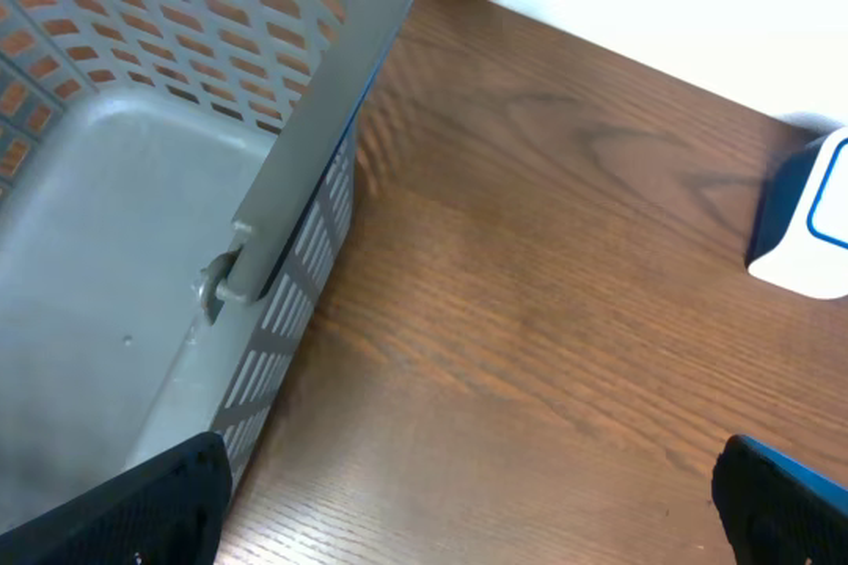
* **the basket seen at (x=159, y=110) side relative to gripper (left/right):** left
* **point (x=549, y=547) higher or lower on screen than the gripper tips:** lower
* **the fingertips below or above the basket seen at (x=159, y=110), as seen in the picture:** below
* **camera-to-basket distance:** 0.408 m
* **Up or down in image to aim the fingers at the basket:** up
